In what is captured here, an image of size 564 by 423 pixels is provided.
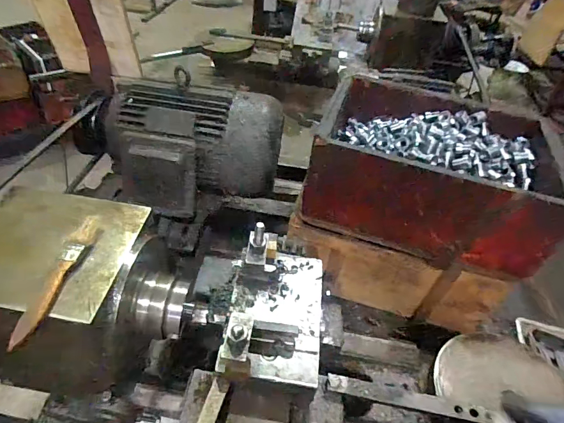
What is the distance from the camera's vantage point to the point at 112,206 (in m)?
0.435

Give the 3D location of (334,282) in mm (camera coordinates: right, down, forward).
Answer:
(93, 127, 706)

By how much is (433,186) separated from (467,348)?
217 millimetres

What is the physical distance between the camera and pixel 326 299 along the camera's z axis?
1.834ft

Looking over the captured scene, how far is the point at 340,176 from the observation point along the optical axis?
564 millimetres

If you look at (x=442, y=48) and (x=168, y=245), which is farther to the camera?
(x=442, y=48)

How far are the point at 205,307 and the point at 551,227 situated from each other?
46.1 centimetres

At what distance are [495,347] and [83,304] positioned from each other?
50.6cm

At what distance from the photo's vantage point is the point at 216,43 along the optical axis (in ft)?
4.060

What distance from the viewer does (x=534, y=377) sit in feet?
1.659

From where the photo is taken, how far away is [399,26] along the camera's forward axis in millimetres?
1150

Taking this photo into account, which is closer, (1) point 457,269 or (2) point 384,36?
(1) point 457,269

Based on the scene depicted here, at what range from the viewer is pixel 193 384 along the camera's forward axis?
45.5 cm

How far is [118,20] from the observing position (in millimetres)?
773

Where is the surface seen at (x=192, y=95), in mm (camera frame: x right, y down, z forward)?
(-157, -203, 672)

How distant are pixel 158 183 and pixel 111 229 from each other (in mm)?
217

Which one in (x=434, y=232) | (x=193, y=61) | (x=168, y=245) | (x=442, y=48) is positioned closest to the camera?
(x=434, y=232)

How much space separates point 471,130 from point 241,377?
1.749 feet

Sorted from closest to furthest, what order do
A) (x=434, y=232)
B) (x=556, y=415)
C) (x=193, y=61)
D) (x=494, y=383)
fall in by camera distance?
(x=556, y=415)
(x=494, y=383)
(x=434, y=232)
(x=193, y=61)

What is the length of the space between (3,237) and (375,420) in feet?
1.594

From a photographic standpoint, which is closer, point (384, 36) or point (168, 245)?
point (168, 245)

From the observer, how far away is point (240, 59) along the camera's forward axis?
4.230 ft

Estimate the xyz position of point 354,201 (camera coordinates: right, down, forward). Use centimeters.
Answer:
(10.7, -1.5, 58.8)
